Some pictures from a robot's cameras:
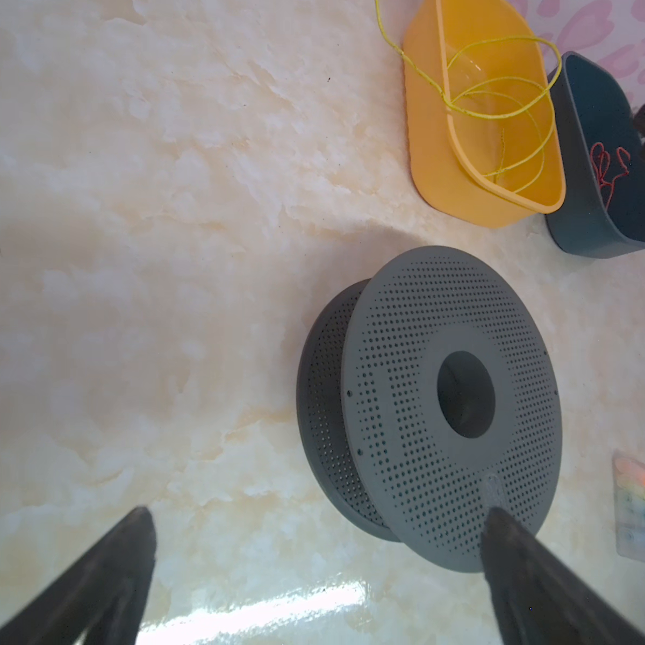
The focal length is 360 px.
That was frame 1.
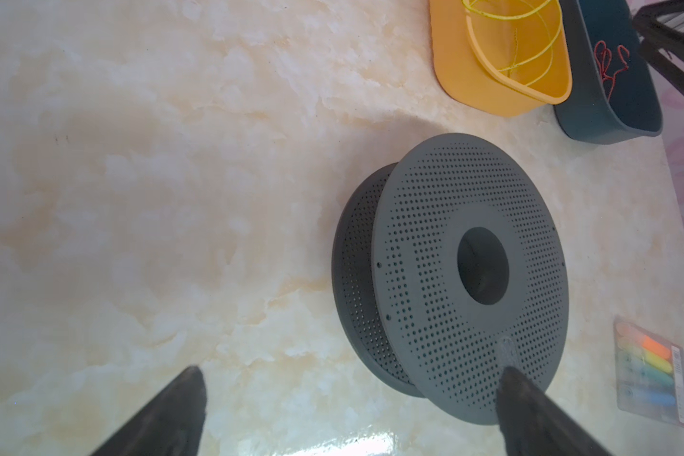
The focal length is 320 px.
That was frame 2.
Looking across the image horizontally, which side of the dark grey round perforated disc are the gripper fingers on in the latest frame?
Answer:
Left
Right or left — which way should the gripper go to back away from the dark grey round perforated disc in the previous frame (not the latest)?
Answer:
Left
